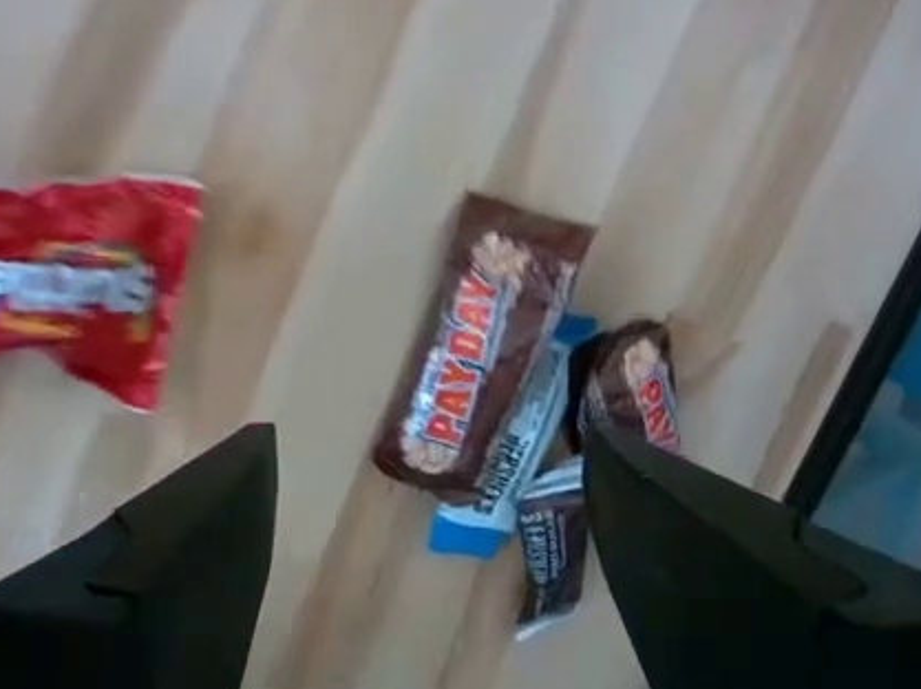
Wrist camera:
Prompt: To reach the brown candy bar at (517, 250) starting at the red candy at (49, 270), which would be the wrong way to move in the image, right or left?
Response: left

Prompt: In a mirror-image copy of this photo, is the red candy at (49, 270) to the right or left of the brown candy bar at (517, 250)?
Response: right

